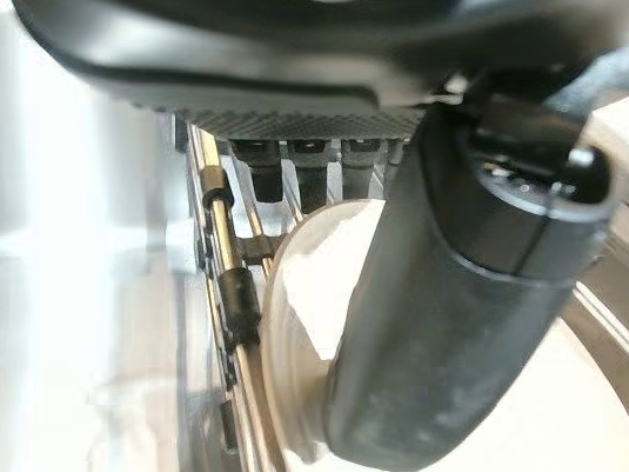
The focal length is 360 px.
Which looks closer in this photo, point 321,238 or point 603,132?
point 321,238

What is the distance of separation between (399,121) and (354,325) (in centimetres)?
4.2

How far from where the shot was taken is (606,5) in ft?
0.12

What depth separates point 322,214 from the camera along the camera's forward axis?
0.479 ft

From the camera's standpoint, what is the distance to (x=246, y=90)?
0.06 metres

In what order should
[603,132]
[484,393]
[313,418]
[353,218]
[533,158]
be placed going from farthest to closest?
[603,132], [353,218], [313,418], [484,393], [533,158]

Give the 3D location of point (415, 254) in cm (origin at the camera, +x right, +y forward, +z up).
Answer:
(1.7, 5.8, -0.3)

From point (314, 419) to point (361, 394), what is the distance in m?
0.03

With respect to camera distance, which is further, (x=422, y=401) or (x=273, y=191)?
(x=273, y=191)

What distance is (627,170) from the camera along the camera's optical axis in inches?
10.47

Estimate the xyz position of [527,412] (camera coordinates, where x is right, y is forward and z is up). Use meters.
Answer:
(0.101, 0.159, -0.084)

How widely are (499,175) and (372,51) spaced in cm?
2.4

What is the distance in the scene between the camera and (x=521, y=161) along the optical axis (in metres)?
0.05

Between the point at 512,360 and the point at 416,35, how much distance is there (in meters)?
0.06

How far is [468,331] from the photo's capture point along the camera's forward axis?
0.06 m

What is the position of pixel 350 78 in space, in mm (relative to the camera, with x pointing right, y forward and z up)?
(5, 53, 23)

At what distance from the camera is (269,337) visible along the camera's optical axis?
11.8 centimetres

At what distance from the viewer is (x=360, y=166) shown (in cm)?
14.5

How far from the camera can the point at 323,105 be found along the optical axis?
61 mm

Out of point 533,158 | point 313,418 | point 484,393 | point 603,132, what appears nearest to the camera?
point 533,158

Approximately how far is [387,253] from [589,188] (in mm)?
32

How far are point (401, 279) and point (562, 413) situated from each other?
170mm

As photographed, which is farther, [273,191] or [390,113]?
[273,191]
